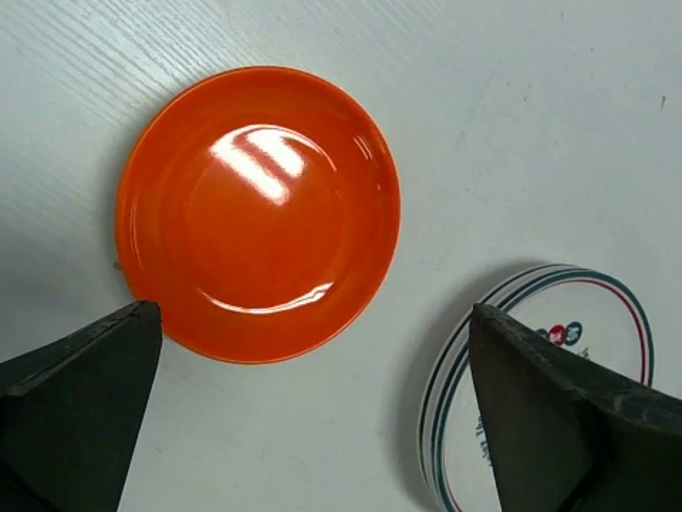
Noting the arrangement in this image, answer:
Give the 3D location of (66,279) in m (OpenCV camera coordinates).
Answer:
(-0.131, 0.011, 0.263)

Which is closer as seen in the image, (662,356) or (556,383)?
(556,383)

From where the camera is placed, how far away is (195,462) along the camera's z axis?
0.313 metres

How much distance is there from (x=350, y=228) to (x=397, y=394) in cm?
12.2

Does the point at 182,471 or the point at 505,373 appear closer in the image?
the point at 505,373

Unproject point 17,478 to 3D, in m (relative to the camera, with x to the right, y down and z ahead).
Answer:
(-0.049, 0.034, 0.083)

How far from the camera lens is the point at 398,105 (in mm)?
324

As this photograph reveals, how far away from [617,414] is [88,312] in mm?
253

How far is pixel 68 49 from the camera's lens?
0.244 metres

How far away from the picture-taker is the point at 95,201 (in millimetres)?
262

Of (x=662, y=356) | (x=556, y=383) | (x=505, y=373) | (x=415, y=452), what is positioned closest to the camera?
(x=556, y=383)

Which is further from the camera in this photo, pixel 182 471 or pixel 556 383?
pixel 182 471

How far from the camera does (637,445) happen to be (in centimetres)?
6.6

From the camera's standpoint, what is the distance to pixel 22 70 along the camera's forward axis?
0.238m

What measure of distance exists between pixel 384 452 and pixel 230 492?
10.5 centimetres

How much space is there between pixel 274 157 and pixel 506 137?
0.161 metres

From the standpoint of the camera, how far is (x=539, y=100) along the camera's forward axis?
1.216 ft

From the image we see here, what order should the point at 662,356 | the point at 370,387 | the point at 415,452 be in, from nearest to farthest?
1. the point at 370,387
2. the point at 415,452
3. the point at 662,356

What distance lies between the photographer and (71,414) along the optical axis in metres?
0.100

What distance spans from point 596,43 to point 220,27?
262 millimetres

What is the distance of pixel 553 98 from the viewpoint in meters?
0.376

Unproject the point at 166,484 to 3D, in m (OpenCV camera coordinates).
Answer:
(-0.097, 0.127, 0.308)

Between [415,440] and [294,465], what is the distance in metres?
0.089
